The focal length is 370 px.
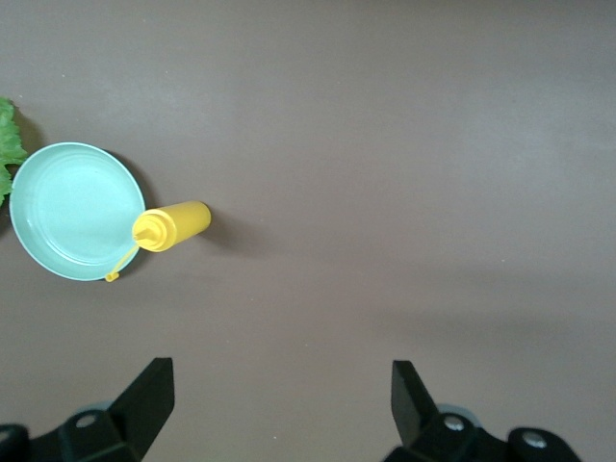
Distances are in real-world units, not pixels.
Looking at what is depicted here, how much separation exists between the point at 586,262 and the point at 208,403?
60.9cm

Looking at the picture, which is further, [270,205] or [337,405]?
[337,405]

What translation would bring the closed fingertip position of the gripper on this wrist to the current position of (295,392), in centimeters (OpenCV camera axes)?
(-1.2, 19.2, 42.1)

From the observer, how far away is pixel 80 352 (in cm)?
59.7

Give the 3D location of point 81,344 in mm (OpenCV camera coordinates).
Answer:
(-369, 180, 595)

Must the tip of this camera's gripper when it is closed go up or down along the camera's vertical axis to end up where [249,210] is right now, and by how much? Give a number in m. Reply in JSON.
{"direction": "up", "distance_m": 0.092}

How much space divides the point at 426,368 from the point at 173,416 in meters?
0.415

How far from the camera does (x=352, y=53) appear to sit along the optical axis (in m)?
0.495

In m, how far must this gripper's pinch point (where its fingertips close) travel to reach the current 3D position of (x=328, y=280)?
0.387

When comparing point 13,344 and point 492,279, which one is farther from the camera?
point 13,344

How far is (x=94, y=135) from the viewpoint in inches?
21.15

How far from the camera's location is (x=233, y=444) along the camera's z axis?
0.608 meters

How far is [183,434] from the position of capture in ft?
2.005

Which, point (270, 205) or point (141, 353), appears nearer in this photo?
point (270, 205)

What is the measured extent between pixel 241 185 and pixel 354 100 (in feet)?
0.645

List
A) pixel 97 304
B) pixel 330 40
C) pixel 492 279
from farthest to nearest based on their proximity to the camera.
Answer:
1. pixel 97 304
2. pixel 492 279
3. pixel 330 40

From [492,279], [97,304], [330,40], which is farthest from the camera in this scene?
[97,304]

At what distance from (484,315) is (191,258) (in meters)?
0.443

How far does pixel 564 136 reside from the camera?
496 millimetres

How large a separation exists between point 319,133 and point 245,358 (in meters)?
0.358

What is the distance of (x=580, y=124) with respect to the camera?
492 millimetres

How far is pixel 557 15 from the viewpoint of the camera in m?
0.473

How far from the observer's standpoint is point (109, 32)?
51.1 centimetres

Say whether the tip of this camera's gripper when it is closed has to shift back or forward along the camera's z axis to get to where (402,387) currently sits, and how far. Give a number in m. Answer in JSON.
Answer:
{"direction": "back", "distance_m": 0.037}

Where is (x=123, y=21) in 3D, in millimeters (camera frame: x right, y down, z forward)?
(-257, -290, 507)

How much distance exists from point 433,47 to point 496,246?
28.6 cm

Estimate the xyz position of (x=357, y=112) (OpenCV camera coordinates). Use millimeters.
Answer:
(64, -165, 507)
